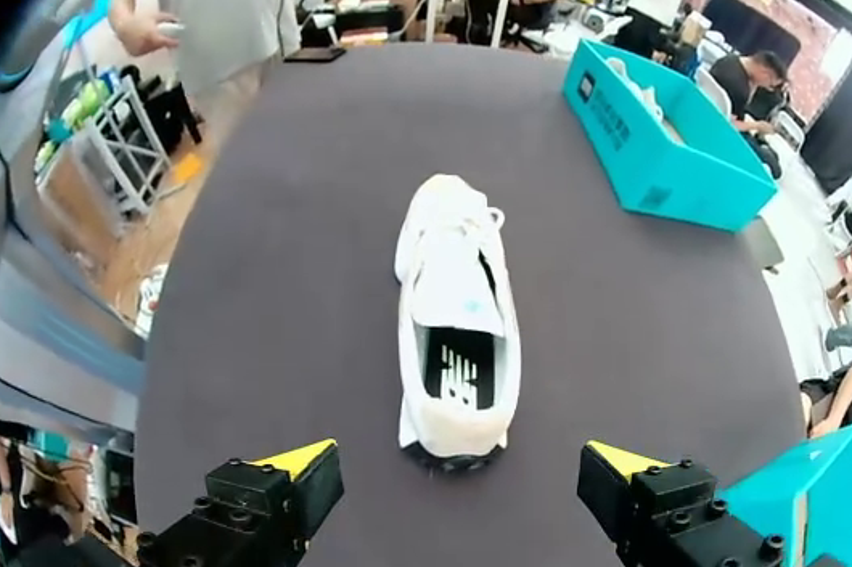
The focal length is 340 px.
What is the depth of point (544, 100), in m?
0.549
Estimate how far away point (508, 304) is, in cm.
26.0
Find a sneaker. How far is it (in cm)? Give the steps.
Pixel: (455, 307)
Edge pixels: (397, 323), (516, 321)
Size in pixels = √((516 - 397)² + (323 - 321)²) = 119 px
True size ≈ 8.9 cm
Depth = focal length · true size / size in pixels = 340 · 8.9 / 119 = 25.4 cm
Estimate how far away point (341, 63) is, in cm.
55.6
